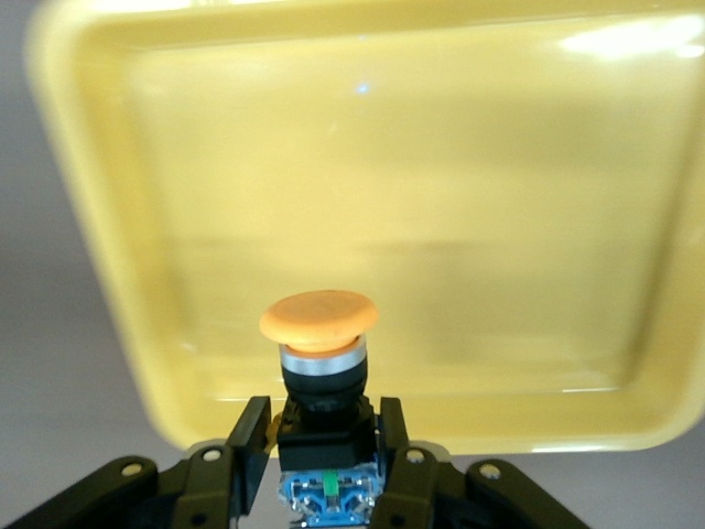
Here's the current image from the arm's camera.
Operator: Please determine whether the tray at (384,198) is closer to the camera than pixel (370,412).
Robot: No
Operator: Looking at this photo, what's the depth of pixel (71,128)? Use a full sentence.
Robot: In this image, the depth of pixel (71,128) is roughly 19.3 cm.
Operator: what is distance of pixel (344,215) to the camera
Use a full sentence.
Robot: From the viewpoint of this photo, pixel (344,215) is 23.4 cm away.
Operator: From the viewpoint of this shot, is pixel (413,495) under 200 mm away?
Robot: Yes
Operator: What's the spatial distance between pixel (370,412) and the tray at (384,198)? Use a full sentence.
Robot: Measured point to point, pixel (370,412) and the tray at (384,198) are 12.0 cm apart.
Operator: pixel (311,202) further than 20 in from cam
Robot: No
